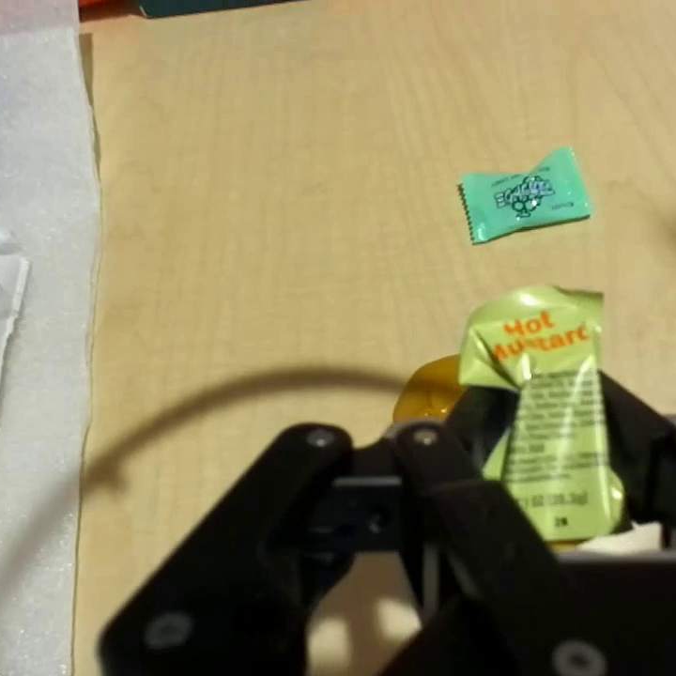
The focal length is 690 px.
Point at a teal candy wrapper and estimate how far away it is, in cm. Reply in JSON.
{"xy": [526, 196], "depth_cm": 32.1}
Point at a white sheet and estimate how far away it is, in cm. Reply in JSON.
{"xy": [48, 149], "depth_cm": 34.7}
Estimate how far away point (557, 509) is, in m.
0.140
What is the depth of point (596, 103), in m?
0.357
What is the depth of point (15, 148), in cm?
34.5
